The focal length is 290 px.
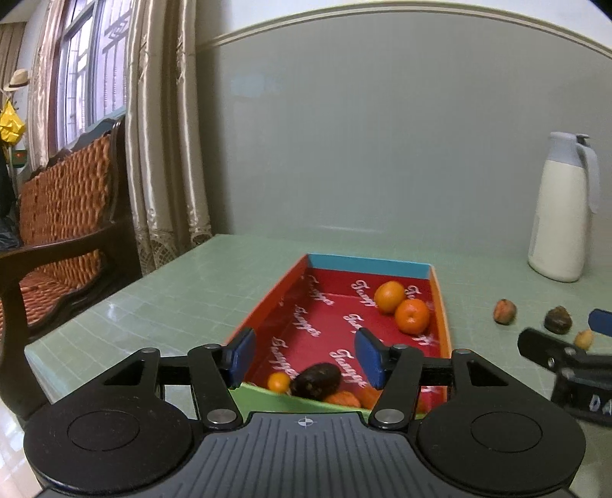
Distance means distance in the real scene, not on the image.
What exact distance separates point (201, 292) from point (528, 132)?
2.239 ft

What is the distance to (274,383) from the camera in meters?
0.217

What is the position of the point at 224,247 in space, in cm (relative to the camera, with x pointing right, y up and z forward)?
(-17.5, 3.8, 60.3)

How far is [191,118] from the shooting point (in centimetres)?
59.7

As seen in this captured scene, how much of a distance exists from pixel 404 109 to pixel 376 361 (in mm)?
551

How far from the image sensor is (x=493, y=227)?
49.9 centimetres

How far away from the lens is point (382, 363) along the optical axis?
9.9cm

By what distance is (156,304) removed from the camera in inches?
14.58

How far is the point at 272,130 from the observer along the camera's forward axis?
0.611 meters

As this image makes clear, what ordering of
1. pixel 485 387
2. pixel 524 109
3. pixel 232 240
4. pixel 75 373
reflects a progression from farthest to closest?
pixel 232 240, pixel 524 109, pixel 75 373, pixel 485 387

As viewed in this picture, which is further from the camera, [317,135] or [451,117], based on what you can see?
[317,135]

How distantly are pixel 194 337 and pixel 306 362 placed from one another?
0.134m

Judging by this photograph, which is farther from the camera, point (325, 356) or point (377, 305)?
point (377, 305)

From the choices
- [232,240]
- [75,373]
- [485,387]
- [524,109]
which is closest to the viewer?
[485,387]

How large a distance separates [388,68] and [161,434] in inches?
25.25

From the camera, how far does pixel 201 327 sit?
1.057ft

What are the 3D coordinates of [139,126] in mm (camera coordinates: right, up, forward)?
(-406, 335, 551)

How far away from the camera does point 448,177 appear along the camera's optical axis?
50.7 centimetres

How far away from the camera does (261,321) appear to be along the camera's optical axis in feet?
0.855

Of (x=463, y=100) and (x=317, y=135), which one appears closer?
(x=463, y=100)

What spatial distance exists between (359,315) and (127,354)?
276mm

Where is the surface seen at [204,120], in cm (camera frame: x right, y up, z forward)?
(-27.0, 38.5, 66.2)

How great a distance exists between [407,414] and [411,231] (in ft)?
1.843
